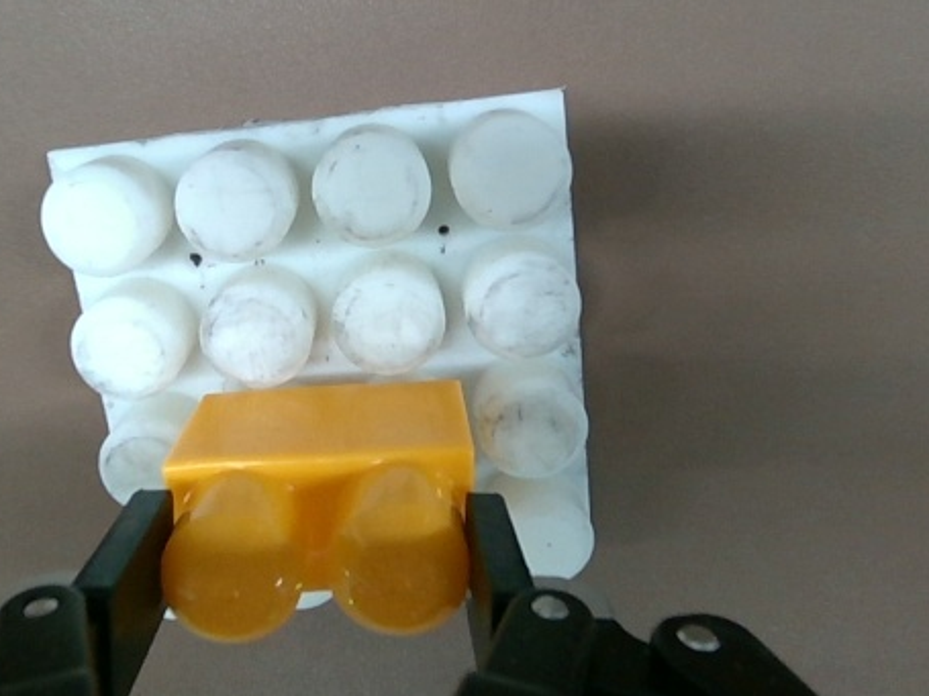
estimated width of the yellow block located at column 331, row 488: 5.4 centimetres
